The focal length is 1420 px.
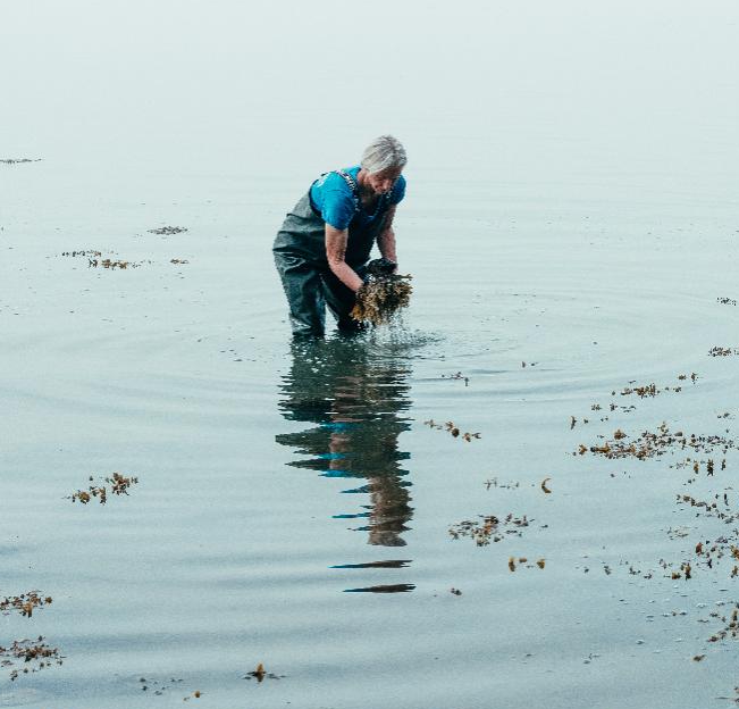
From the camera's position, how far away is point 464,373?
50.1ft

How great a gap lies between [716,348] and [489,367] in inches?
116

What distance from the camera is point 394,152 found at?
1321 cm

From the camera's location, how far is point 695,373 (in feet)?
50.3

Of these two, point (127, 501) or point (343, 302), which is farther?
point (343, 302)

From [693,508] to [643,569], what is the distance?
141 centimetres

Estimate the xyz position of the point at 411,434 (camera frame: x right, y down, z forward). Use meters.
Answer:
(0.38, 0.73, 12.94)

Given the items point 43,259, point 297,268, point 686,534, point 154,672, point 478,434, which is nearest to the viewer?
point 154,672

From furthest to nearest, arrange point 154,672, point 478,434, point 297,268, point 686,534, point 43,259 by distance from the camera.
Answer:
1. point 43,259
2. point 297,268
3. point 478,434
4. point 686,534
5. point 154,672

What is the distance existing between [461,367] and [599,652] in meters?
7.35

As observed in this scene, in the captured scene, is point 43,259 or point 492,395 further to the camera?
point 43,259

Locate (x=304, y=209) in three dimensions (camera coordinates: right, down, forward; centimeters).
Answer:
(-69, -155, 1523)

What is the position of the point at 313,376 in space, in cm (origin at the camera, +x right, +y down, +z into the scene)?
(-59, 23, 1507)

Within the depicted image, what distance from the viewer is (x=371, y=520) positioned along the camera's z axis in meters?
10.6

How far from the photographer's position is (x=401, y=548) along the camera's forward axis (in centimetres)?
1006

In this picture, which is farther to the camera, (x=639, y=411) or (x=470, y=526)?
(x=639, y=411)

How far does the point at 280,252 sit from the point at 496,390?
284cm

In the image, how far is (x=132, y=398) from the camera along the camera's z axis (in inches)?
566

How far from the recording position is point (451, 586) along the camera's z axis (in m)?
9.34

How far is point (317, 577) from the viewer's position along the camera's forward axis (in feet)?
31.1

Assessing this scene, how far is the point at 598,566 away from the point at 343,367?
6.06 meters

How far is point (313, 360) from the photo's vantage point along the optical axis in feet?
51.5

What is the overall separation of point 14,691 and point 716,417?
7.84 meters
